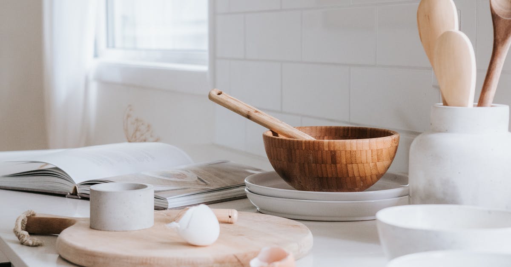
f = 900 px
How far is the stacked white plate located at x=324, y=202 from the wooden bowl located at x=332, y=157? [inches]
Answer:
2.4
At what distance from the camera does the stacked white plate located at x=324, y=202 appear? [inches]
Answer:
47.8
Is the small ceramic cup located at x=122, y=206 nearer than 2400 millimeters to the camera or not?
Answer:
Yes
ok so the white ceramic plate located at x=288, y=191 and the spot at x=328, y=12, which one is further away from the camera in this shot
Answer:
spot at x=328, y=12
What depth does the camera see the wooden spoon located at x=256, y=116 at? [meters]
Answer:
1.277
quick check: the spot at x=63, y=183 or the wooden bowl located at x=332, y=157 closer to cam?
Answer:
wooden bowl located at x=332, y=157
